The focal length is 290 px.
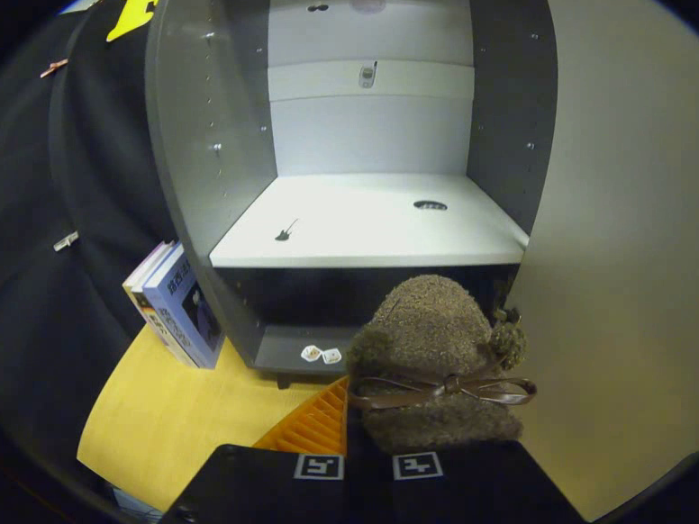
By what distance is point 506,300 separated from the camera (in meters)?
0.313

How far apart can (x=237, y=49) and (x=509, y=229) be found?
424 mm

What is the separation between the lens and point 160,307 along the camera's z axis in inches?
15.13

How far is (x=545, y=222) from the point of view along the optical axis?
0.231 metres

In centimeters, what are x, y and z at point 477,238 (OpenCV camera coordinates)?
(12.9, -2.7, 27.7)

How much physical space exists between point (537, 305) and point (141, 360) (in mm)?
718

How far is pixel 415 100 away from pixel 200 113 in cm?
33.4

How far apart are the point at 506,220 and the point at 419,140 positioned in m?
0.235

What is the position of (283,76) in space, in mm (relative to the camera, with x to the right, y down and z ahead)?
(-115, -343, 383)

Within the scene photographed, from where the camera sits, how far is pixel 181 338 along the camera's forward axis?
435 millimetres

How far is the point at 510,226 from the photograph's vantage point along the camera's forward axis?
300 millimetres

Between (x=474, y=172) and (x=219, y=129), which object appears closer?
(x=219, y=129)

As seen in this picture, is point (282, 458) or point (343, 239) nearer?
point (282, 458)

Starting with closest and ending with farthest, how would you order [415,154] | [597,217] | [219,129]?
[597,217] < [219,129] < [415,154]

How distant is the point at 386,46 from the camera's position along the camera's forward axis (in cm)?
34.2

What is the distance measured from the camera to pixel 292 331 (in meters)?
0.427

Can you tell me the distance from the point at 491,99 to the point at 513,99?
0.075 m

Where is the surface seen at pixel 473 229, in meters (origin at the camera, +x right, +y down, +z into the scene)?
(0.132, -0.040, 0.295)

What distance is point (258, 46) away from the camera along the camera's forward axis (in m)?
0.312

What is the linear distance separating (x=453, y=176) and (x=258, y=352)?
17.75 inches

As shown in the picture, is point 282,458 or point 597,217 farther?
point 597,217

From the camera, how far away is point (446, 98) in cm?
39.3

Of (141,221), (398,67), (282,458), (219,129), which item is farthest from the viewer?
(141,221)
